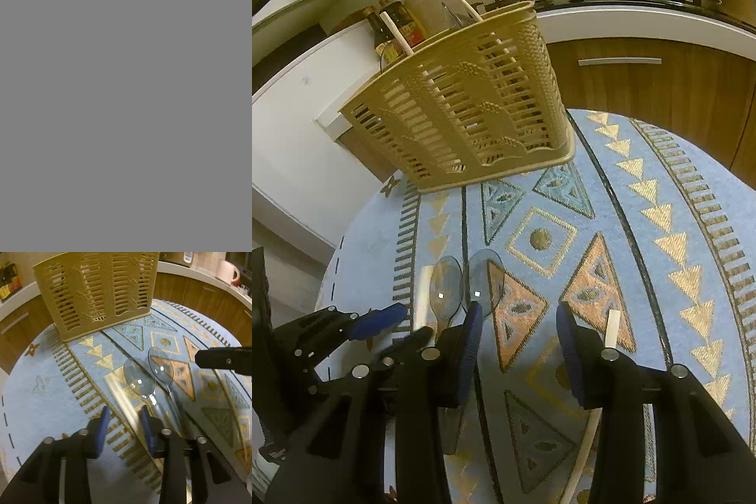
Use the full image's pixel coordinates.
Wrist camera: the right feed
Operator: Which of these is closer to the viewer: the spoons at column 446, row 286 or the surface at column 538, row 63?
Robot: the surface at column 538, row 63
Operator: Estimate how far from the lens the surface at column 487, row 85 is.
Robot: ~141 mm
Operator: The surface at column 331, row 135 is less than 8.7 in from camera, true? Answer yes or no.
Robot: no
